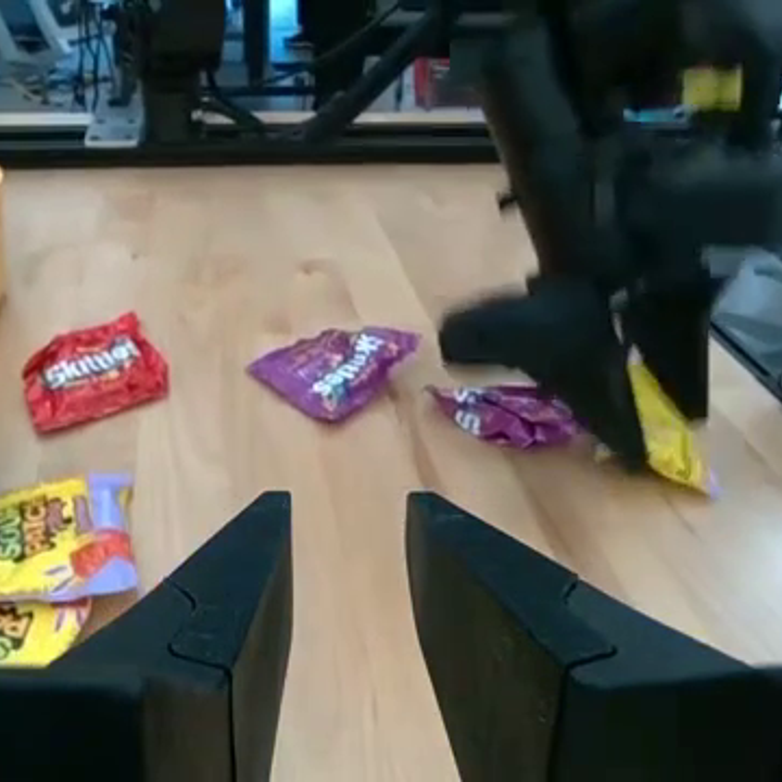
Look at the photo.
Operator: A point further along the ray from the yellow candy packet at column 5, row 633 past the purple crinkly candy packet at column 329, row 372 lies on which side of the purple crinkly candy packet at column 329, row 372, right or left?
Robot: right
Operator: Once the picture is rotated 180 degrees, which would have the smaller top-origin y pixel value, the yellow candy packet at column 5, row 633 or the purple crinkly candy packet at column 329, row 372?
Robot: the yellow candy packet
Operator: If a point cloud filter discards everything beyond a cutoff distance, which of the purple crinkly candy packet at column 329, row 372 or the yellow candy packet at column 5, row 633 could survive while the other is cut?
Robot: the yellow candy packet
Operator: Suppose the yellow candy packet at column 5, row 633 gets towed away from the purple crinkly candy packet at column 329, row 372. Which side of the yellow candy packet at column 5, row 633 is at the front, left or right?
Robot: left
Operator: If y coordinates were measured upward from the bottom edge of the photo, which of the purple crinkly candy packet at column 329, row 372 or the yellow candy packet at column 5, row 633 would have the larger y?
Robot: the purple crinkly candy packet
